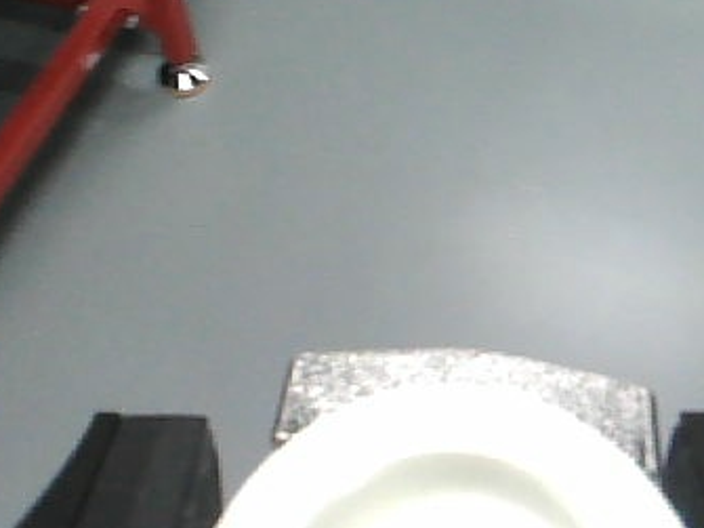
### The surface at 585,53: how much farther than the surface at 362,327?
The gap is 0.21 metres.

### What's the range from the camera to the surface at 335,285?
About 1.40 metres.

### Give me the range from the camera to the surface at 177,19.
Roughly 1.50 metres from the viewpoint.

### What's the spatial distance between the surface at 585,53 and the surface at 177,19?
Straight line: 0.61 metres.

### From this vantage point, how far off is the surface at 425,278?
I'd say 1.39 metres.

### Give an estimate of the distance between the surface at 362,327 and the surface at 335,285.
It comes to 0.07 metres.

